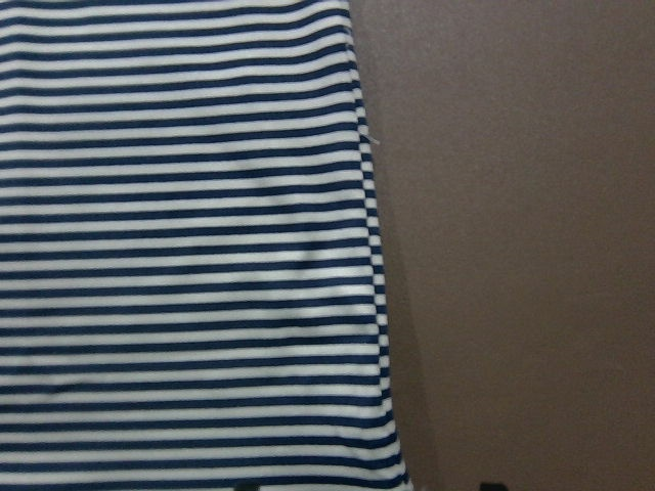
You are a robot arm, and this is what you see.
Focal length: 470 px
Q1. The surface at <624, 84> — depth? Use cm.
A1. 16.7 cm

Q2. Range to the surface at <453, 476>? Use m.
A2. 0.158 m

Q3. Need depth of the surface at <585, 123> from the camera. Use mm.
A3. 166 mm

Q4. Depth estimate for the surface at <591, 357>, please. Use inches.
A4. 6.4 in

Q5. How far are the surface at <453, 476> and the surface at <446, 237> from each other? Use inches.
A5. 3.1 in

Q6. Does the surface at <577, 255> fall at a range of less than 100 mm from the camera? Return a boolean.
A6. false

